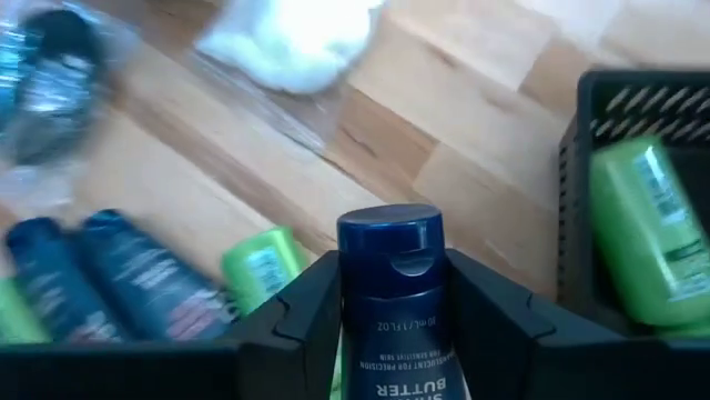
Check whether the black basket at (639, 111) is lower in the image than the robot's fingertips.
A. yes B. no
B
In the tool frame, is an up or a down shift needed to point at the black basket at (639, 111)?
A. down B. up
B
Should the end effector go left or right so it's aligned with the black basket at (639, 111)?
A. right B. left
A
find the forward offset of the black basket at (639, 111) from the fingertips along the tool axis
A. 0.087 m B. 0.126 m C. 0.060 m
C
